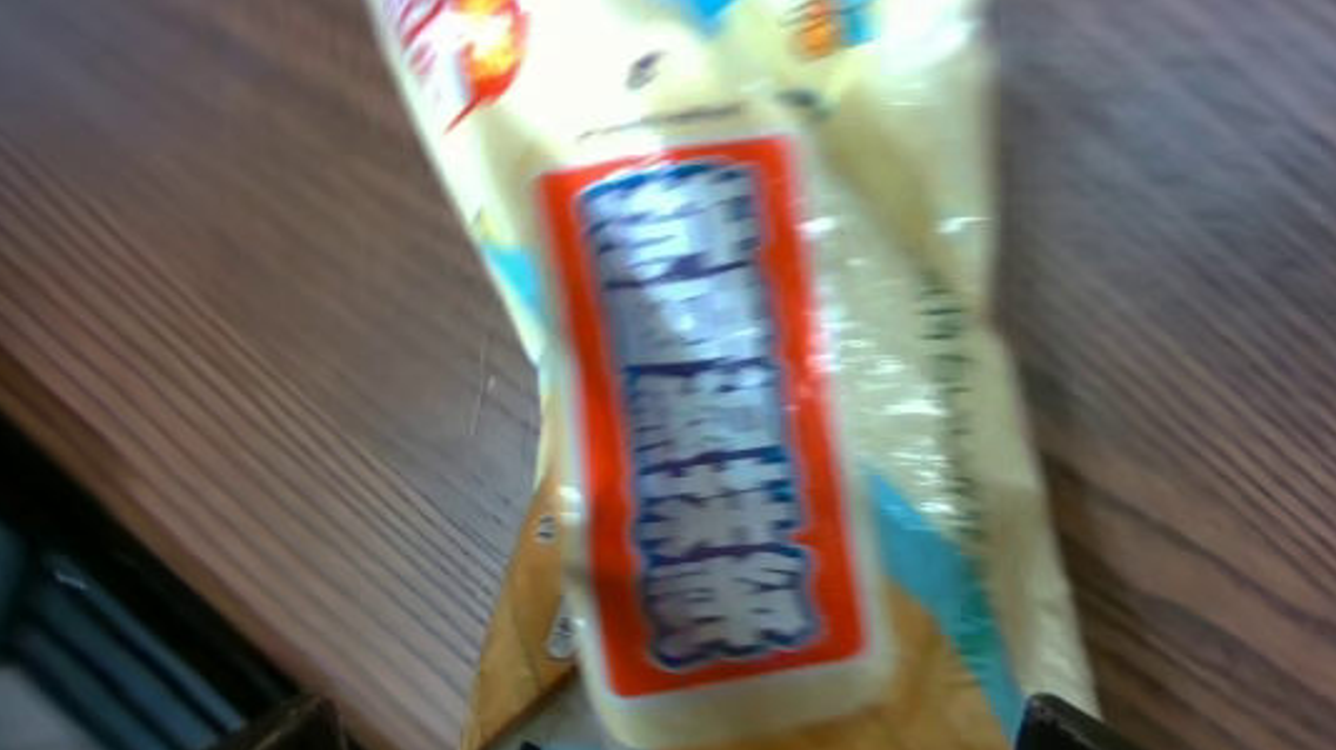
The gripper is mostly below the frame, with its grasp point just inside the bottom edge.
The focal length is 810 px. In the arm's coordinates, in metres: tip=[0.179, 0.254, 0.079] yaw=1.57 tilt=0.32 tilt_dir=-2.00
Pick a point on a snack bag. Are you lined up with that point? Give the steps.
Snack bag: pixel (711, 148)
Where the gripper would land: (732, 611)
Gap right in the picture: about -0.011 m
Gap up in the picture: about 0.067 m
Picture right, in the arm's axes = (cos(yaw), sin(yaw)) = (cos(1.57), sin(1.57)) = (0.001, 1.000)
Picture up, in the arm's axes = (-sin(yaw), cos(yaw)) = (-1.000, 0.001)
Move = gap right * picture right + gap up * picture up = -0.011 * (0.001, 1.000) + 0.067 * (-1.000, 0.001) = (-0.067, -0.011) m
Goal = tip + move = (0.179, 0.254) + (-0.067, -0.011) = (0.112, 0.243) m
Length of the move = sqrt((-0.067)^2 + (-0.011)^2) = 0.068 m
Lined up (within 0.02 m)? 0.068 >= 0.02, so no
